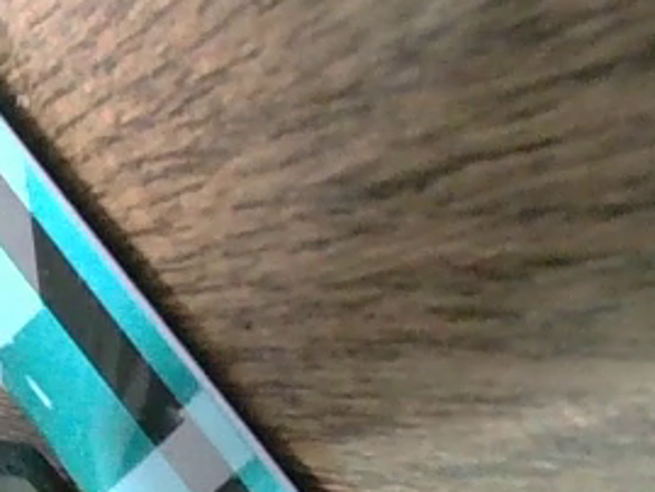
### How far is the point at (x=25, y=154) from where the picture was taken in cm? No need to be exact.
Approximately 8 cm

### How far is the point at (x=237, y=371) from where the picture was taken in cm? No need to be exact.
Approximately 7 cm

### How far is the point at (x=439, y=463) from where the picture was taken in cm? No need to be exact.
Approximately 6 cm

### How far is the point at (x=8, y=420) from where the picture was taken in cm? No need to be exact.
Approximately 13 cm

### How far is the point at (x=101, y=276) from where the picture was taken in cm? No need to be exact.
Approximately 8 cm

